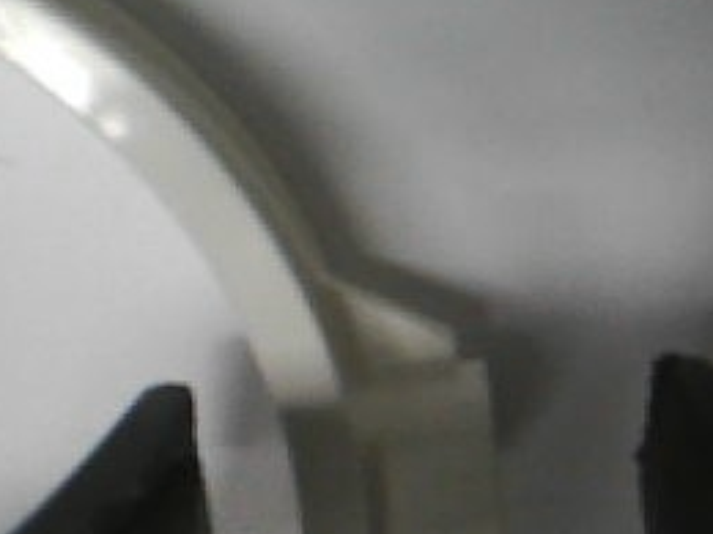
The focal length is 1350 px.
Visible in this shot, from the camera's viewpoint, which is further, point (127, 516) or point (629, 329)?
point (629, 329)

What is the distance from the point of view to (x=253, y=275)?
0.379 ft

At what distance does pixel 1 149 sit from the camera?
0.133 meters

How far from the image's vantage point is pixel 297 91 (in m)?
0.132

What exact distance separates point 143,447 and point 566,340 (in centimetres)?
5.1

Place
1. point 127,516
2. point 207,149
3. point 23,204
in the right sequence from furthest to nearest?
1. point 23,204
2. point 207,149
3. point 127,516

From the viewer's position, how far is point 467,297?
0.136 metres

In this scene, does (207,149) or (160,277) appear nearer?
(207,149)

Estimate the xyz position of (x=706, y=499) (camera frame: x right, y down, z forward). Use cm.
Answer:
(2.5, 1.7, 10.0)

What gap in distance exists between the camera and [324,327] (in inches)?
4.64

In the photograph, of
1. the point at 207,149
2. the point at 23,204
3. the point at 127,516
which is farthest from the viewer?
the point at 23,204

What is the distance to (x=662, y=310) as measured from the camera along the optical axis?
0.447 ft

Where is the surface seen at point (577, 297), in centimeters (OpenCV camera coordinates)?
(2.2, 0.3, 13.6)

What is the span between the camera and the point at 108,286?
5.37 inches

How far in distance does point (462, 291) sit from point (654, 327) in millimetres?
20

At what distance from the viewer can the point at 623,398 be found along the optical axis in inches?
5.44

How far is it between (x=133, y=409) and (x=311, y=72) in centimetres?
3.9

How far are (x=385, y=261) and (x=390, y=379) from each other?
0.016 meters

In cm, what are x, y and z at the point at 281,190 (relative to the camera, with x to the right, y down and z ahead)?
(-0.7, -0.7, 13.0)

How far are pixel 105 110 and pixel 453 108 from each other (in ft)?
0.119

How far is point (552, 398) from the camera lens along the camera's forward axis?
0.138 m

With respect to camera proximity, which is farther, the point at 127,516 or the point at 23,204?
the point at 23,204
